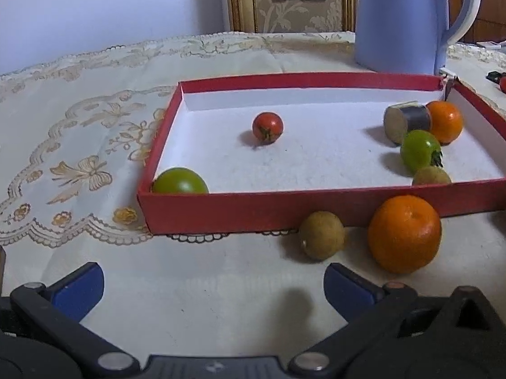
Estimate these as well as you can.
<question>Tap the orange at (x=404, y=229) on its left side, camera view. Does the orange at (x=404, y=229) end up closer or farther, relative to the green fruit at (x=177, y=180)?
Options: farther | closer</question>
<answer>farther</answer>
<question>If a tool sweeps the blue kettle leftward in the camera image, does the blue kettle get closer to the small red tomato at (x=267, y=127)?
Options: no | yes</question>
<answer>yes</answer>
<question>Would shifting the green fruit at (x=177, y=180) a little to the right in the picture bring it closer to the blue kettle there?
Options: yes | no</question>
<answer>yes</answer>
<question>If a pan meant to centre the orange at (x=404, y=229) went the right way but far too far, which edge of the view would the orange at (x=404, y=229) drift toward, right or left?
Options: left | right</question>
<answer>left</answer>
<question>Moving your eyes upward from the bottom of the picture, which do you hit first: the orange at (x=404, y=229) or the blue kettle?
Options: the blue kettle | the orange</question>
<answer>the orange</answer>
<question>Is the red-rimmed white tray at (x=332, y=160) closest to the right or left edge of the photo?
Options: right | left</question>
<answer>right</answer>
